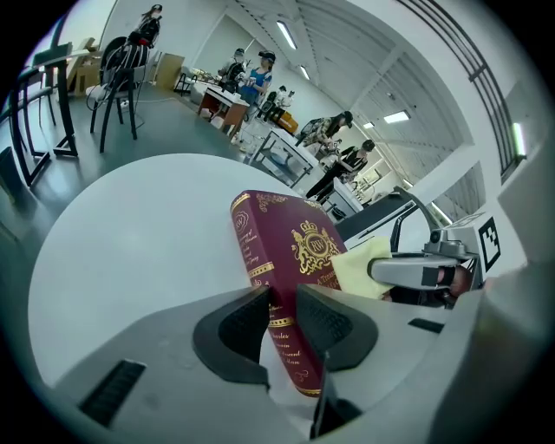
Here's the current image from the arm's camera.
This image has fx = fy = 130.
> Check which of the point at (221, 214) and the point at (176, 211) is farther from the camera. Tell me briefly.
the point at (221, 214)
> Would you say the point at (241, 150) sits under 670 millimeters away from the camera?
Nope.
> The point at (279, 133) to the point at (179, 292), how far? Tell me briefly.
About 1829 millimeters, straight-line.
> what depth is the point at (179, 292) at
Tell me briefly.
I'd estimate 90 millimeters.
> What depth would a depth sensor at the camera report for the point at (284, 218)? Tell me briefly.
Maybe 149 millimeters.
